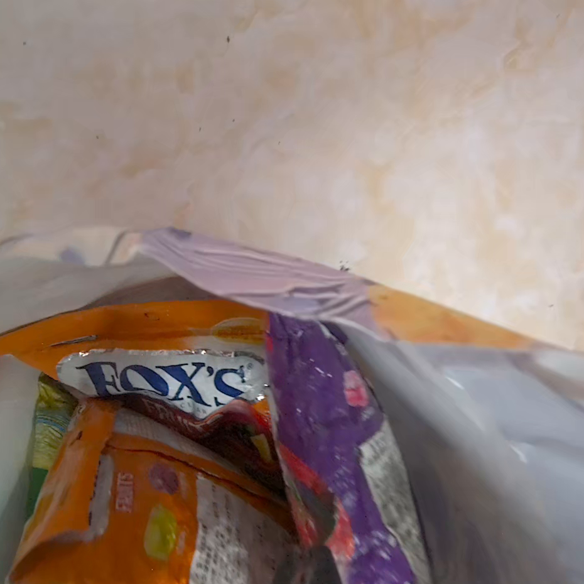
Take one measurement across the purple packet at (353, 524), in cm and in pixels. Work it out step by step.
Real size: about 3.4 cm
Opposite edges: (301, 538), (416, 508)
Size in pixels = sqrt((416 - 301)^2 + (538 - 508)^2) = 119 px
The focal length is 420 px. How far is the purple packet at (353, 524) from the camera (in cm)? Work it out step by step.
Distance = focal length * real size / size in pixels = 420 * 3.4 / 119 = 12.0 cm
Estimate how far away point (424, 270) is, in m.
0.332
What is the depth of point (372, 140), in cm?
33.3
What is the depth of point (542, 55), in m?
0.347
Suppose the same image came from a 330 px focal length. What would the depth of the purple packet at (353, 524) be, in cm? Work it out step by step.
Distance = focal length * real size / size in pixels = 330 * 3.4 / 119 = 9.4 cm
